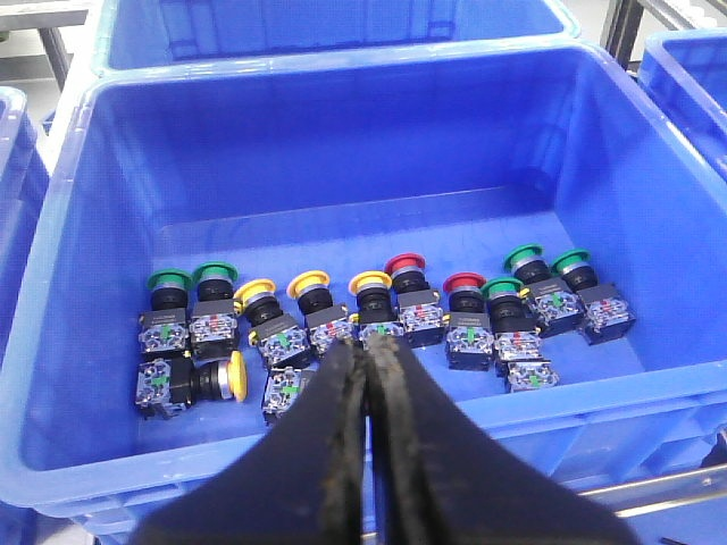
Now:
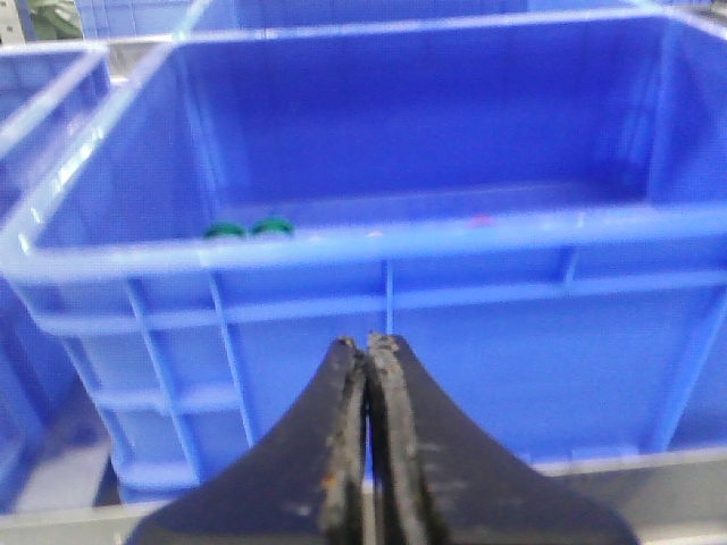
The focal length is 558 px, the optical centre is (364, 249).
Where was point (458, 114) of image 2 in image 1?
[386, 137]
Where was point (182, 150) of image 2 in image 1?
[117, 204]
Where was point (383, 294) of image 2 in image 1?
hidden
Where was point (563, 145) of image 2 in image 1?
[484, 158]
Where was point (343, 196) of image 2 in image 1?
[278, 209]
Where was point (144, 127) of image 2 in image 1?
[82, 222]
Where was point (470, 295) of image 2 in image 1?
hidden
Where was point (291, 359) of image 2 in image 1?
hidden
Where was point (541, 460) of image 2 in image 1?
hidden
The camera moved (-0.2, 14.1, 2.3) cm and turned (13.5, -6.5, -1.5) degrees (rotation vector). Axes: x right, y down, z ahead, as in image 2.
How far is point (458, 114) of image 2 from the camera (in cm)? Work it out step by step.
In image 1: (386, 137)
Lens distortion: small
With the camera's turn undone = (386, 137) rotated by (-13.5, 6.5, 1.5) degrees = (450, 271)
Disparity in y = 271 − 114 = 157 px
Pixels from centre = 271 − 249 = 22 px
Depth = (focal length × move down − pixels from centre × move ahead) / disparity = (558 × 14.1 − 22 × 2.3) / 157 = (7867.8 − 50.6) / 157 = 7817.2 / 157 = 49.8 cm
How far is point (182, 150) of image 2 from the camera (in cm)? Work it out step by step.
In image 1: (117, 204)
Lens distortion: small
With the camera's turn undone = (117, 204) rotated by (-13.5, 6.5, 1.5) degrees = (188, 330)
Disparity in y = 330 − 150 = 180 px
Pixels from centre = 330 − 249 = 81 px
Depth = (focal length × move down − pixels from centre × move ahead) / disparity = (558 × 14.1 − 81 × 2.3) / 180 = (7867.8 − 186.3) / 180 = 7681.5 / 180 = 42.7 cm
